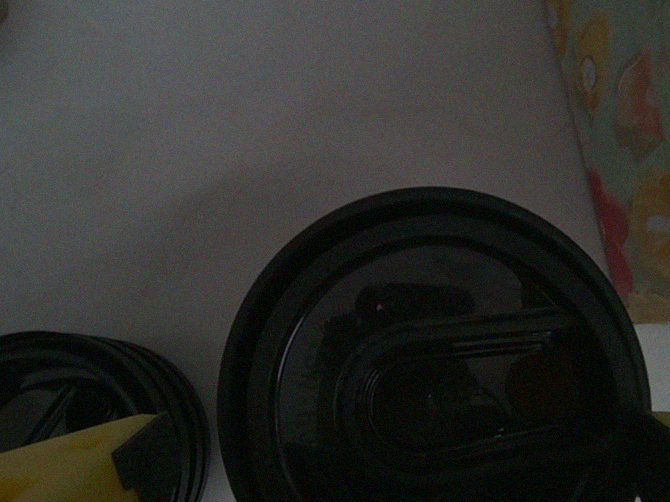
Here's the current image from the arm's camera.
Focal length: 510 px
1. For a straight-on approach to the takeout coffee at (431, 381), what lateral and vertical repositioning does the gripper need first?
Right: 0.6cm, up: 0.3cm.
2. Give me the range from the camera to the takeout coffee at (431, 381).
10.4cm.
